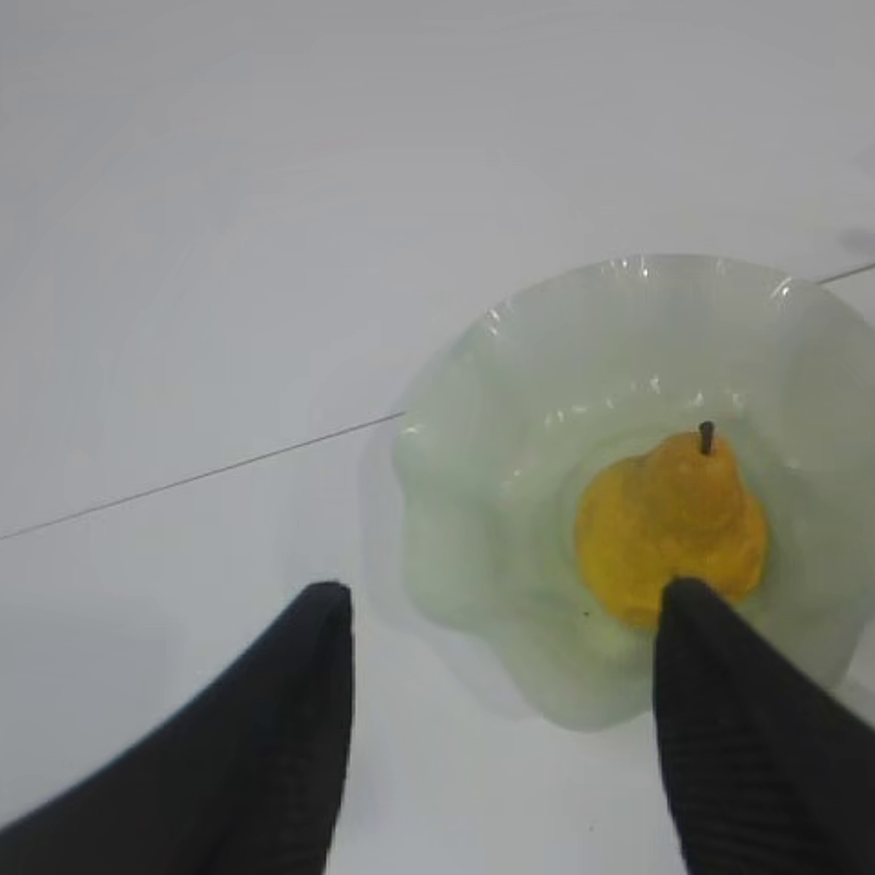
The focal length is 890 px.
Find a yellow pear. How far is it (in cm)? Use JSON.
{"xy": [669, 514], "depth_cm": 32.0}
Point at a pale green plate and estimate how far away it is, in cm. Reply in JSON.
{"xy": [604, 360], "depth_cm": 42.9}
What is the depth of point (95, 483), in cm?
47.3
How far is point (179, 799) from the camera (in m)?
0.071
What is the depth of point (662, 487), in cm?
31.9
